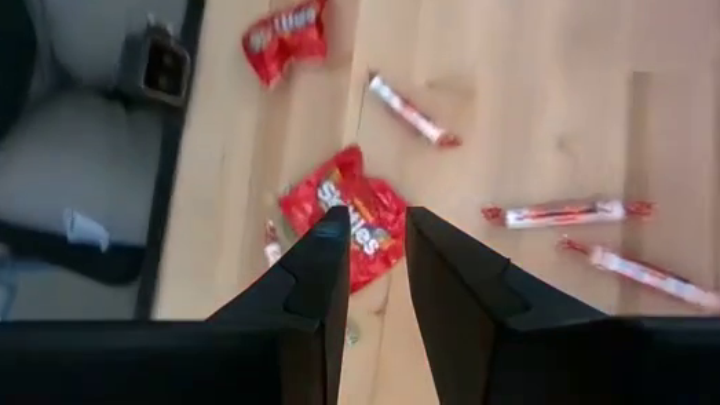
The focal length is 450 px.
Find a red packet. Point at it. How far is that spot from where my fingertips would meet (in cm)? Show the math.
Where the fingertips would meet: pixel (388, 230), depth ~ 10.9 cm
Red packet: pixel (339, 185), depth ~ 30.4 cm
Forward = object depth - fingertip depth = 30.4 - 10.9 = 19.5 cm
Right of the fingertips ~ -1.4 cm
Down from the fingertips ~ 0.3 cm
Total distance = sqrt(forward**2 + right**2 + down**2) = sqrt(19.5**2 + (-1.4)**2 + 0.3**2) = 19.6 cm
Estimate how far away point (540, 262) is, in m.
0.261
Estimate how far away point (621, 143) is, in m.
0.256
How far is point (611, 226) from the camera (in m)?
0.251
